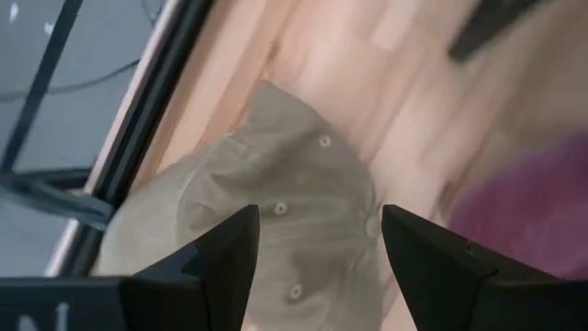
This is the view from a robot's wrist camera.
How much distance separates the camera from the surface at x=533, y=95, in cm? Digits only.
23

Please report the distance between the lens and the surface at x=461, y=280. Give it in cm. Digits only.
6

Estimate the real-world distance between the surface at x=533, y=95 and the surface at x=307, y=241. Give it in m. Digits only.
0.21

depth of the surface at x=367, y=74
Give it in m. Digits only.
0.24

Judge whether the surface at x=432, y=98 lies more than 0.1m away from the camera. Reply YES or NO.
YES

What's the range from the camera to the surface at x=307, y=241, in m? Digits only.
0.19

